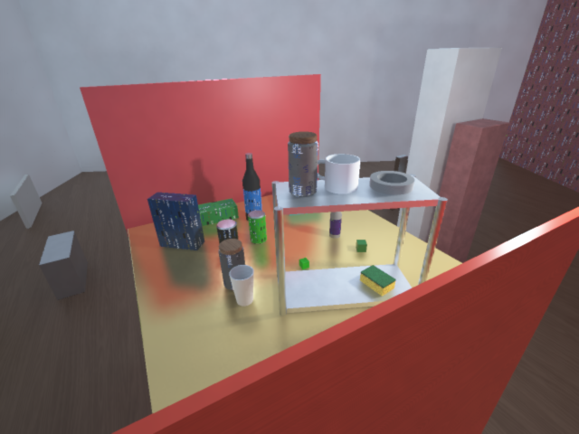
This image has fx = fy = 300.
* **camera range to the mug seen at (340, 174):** 73.7 cm.
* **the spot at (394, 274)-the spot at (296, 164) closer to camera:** The spot at (296, 164).
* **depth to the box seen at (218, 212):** 131.8 cm.
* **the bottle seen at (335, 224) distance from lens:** 117.3 cm.
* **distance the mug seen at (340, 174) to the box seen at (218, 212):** 73.4 cm.
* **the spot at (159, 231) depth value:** 113.9 cm.
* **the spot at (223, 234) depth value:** 108.4 cm.
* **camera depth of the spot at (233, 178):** 150.1 cm.
